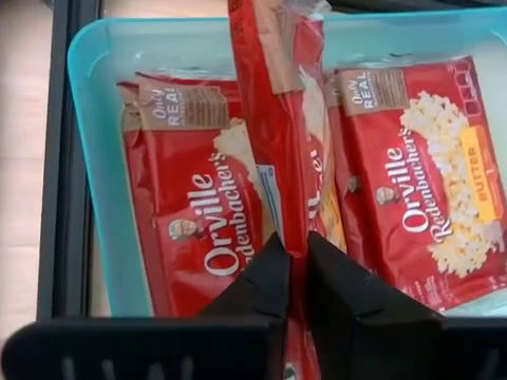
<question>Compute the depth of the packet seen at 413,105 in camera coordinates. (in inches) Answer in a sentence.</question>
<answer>In camera coordinates, the packet seen at 413,105 has a depth of 8.2 inches.</answer>
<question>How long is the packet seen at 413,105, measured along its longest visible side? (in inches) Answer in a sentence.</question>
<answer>Measured end to end, the packet seen at 413,105 is approximately 5.8 inches.</answer>
